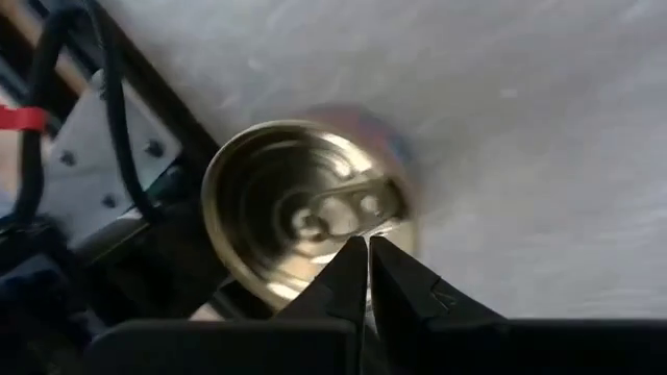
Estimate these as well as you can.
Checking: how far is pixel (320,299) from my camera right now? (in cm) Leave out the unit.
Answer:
6.5
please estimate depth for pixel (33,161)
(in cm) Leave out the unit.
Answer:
17.1
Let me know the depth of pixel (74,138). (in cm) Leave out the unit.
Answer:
17.3
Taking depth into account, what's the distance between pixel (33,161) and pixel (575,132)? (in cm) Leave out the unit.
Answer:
25.0
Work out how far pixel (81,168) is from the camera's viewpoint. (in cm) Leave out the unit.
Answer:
17.9
